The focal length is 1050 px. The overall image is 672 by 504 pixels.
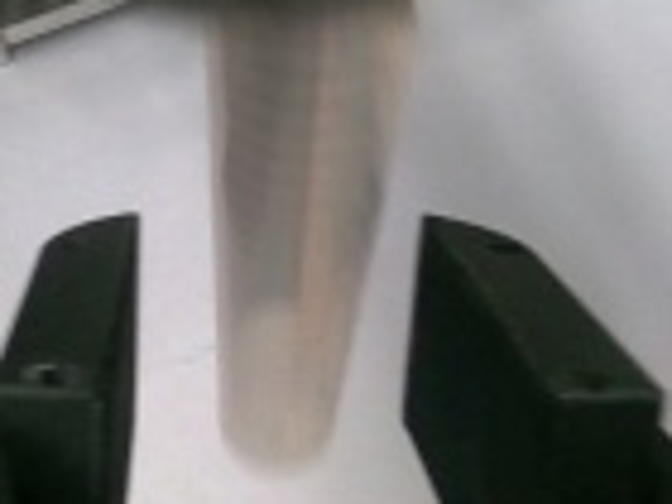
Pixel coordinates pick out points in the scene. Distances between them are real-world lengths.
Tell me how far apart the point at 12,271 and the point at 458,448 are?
0.571ft

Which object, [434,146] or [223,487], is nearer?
[223,487]

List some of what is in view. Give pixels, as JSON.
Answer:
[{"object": "clear test tube", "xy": [309, 242]}]

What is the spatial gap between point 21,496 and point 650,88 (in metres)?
0.23

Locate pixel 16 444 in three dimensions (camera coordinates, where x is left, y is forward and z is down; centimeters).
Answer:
(2.2, 7.1, 1.3)

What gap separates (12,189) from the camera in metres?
0.25

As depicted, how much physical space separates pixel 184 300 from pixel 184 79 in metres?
0.06

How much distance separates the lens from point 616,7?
284mm

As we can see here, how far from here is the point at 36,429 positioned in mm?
71

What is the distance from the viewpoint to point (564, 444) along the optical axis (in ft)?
0.25

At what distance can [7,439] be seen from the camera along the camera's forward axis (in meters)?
0.07

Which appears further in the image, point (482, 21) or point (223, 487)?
point (482, 21)

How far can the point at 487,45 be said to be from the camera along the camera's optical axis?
0.28 metres

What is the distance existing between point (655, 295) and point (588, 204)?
0.086 feet

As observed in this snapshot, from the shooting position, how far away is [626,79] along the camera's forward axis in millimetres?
274

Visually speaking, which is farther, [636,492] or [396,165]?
[396,165]

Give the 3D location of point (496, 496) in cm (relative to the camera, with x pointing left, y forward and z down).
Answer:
(-1.2, 8.6, 1.9)

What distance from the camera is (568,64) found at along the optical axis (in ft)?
0.90
